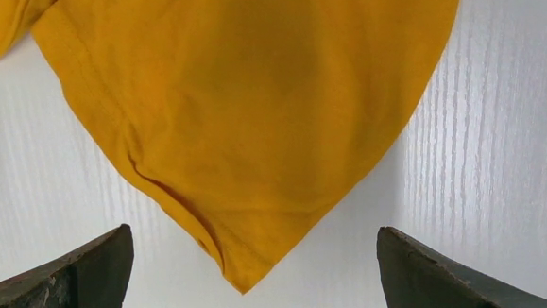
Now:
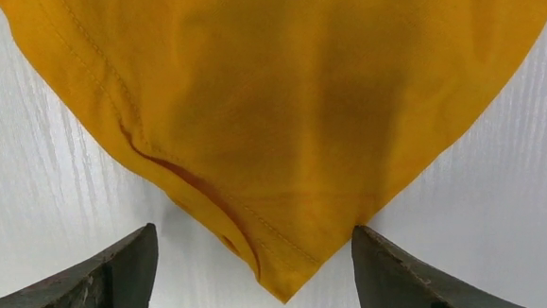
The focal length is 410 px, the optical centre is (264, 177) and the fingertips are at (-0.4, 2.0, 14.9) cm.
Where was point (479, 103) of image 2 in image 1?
[378, 148]
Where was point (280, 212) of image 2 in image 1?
[240, 224]
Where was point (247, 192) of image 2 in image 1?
[217, 207]
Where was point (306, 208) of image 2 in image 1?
[259, 221]
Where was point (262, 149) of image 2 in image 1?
[226, 177]
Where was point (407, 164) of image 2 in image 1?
[329, 193]
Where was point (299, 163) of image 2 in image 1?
[253, 188]
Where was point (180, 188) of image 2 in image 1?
[169, 202]
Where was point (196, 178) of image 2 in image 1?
[180, 195]
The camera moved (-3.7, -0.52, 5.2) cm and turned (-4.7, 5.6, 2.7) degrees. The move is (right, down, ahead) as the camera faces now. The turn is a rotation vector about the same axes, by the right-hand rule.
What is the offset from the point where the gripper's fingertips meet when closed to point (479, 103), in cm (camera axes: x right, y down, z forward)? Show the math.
In image 1: (378, 148)
Lens distortion: small
Without the rotation = (378, 148) rotated by (4.7, -5.6, -2.7) degrees = (334, 111)
Disparity in x = 334 - 479 = -145 px
Pixels from centre = 334 - 264 = 70 px
Depth = (focal length * move right - pixels from centre * move ahead) / disparity = (410 * (-3.7) - 70 * 5.2) / (-145) = (-1517 - 364) / (-145) = -1881 / (-145) = 13.0 cm
Right of the camera = (x - centre x) * depth / focal length = (479 - 264) * 13.0 / 410 = 6.8 cm
Down from the camera = (y - centre y) * depth / focal length = (103 - 177) * 13.0 / 410 = -2.3 cm
From the fingertips = (right, down, depth) - fingertips = (6.8, -2.3, 13.0) - (-0.4, 2.0, 14.9) = (7.2, -4.3, -1.9) cm
Between the fingers? no
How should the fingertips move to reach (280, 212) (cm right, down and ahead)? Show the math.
In image 1: (240, 224)
Lens distortion: small
Without the rotation = (240, 224) rotated by (4.7, -5.6, -2.7) degrees = (201, 192)
Disparity in x = 201 - 280 = -79 px
Pixels from centre = 201 - 264 = -63 px
Depth = (focal length * move right - pixels from centre * move ahead) / disparity = (410 * (-3.7) - (-63) * 5.2) / (-79) = (-1517 - (-327.6)) / (-79) = -1189.4 / (-79) = 15.1 cm
Right of the camera = (x - centre x) * depth / focal length = (280 - 264) * 15.1 / 410 = 0.6 cm
Down from the camera = (y - centre y) * depth / focal length = (212 - 177) * 15.1 / 410 = 1.3 cm
From the fingertips = (right, down, depth) - fingertips = (0.6, 1.3, 15.1) - (-0.4, 2.0, 14.9) = (1.0, -0.7, 0.2) cm
Between the fingers? maybe
